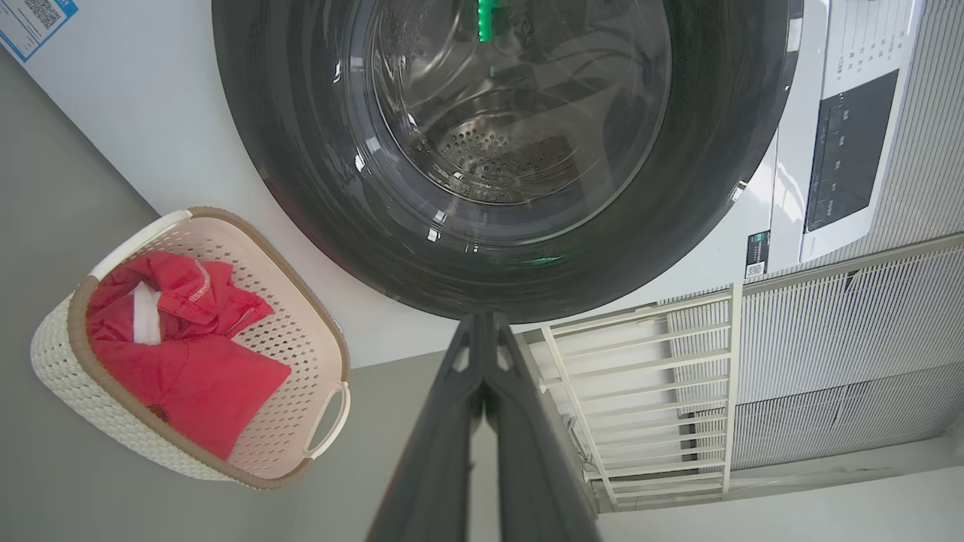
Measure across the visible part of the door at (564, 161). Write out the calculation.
Real size ≈ 48.0 cm
Edge pixels: (252, 161), (758, 161)
Size in the image = 758 - 252 = 506 px
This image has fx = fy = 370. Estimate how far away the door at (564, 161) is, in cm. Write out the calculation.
Distance = focal length × real size / size in the image = 370 × 48.0 / 506 = 35.1 cm
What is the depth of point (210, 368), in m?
0.389
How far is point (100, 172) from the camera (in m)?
0.399
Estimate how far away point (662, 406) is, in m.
1.868
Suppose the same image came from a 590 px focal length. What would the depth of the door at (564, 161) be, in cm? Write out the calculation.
Distance = focal length × real size / size in the image = 590 × 48.0 / 506 = 56.0 cm
